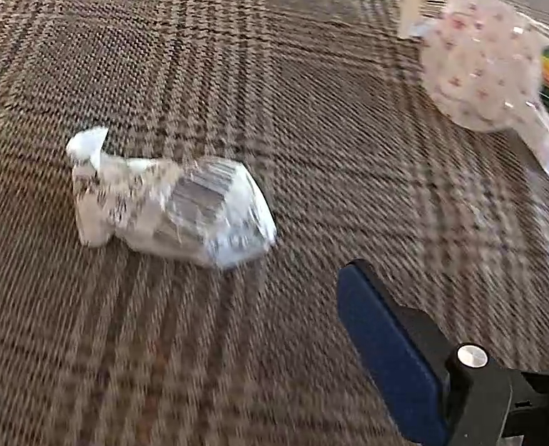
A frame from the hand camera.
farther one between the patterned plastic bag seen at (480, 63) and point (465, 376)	the patterned plastic bag seen at (480, 63)
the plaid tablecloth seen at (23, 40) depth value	7.4 inches
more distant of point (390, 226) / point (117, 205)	point (390, 226)
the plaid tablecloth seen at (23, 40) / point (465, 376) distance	9.4 inches
